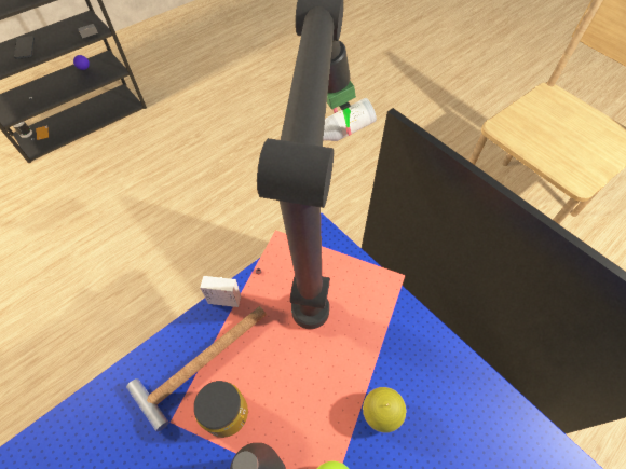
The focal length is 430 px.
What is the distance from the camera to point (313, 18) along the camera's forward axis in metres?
0.650

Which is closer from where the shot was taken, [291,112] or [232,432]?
[291,112]

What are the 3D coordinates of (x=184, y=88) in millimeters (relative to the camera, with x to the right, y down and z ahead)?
(-700, -790, 2333)

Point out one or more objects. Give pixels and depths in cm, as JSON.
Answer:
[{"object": "jar", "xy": [220, 409], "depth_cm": 75.2}, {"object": "box", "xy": [220, 291], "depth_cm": 89.5}]

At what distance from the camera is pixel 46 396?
1472 millimetres

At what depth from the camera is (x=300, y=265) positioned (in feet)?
2.147

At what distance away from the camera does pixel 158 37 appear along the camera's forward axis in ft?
8.474

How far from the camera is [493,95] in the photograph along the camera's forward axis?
2316mm

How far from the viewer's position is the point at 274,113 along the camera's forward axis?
2232 millimetres

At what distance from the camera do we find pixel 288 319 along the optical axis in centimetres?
94.3

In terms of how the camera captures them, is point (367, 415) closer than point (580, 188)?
Yes

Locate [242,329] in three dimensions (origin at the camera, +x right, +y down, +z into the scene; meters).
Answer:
(-0.151, 0.202, 0.906)

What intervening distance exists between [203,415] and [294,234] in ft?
1.349

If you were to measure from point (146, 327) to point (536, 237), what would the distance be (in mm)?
1358

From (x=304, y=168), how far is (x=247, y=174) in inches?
64.19

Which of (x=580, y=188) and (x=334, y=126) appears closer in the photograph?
(x=334, y=126)

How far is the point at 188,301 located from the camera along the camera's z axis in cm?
166.3

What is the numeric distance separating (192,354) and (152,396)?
11.1 centimetres
